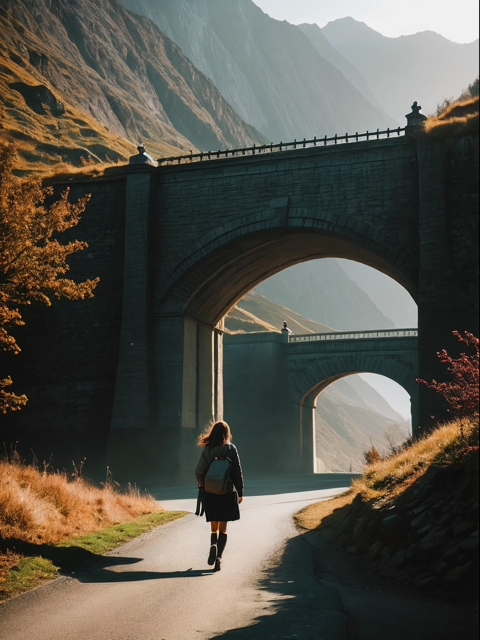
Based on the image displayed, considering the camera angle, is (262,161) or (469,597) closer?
(469,597)

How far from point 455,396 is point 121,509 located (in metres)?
6.30

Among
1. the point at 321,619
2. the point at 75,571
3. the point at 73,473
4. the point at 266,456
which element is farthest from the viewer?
the point at 266,456

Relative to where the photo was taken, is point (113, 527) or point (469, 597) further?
point (113, 527)

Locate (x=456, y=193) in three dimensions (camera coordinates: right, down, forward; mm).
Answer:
(6441, -3763, 20484)

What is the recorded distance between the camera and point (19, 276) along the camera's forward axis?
46.7ft

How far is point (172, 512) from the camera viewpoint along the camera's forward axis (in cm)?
1364

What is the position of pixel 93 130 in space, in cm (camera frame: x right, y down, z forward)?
(-1443, -1875, 6800)

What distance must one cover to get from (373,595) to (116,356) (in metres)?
18.4

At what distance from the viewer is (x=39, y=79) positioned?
2756 inches

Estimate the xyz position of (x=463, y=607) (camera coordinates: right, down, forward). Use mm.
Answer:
(1981, 2545, 6090)

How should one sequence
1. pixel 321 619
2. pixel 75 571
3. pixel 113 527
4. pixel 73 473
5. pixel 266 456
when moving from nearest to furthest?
pixel 321 619, pixel 75 571, pixel 113 527, pixel 73 473, pixel 266 456

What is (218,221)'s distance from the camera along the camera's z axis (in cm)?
2400

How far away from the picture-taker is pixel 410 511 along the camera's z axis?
8.16 meters

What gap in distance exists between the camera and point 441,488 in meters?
7.98

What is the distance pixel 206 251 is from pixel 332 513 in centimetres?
1289

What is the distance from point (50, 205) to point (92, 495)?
17.0m

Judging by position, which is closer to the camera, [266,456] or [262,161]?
[262,161]

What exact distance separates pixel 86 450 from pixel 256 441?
1963 cm

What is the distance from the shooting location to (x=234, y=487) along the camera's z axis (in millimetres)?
9445

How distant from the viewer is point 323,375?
41.5 meters

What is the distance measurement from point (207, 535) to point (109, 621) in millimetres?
5051

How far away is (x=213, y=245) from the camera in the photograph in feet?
78.1
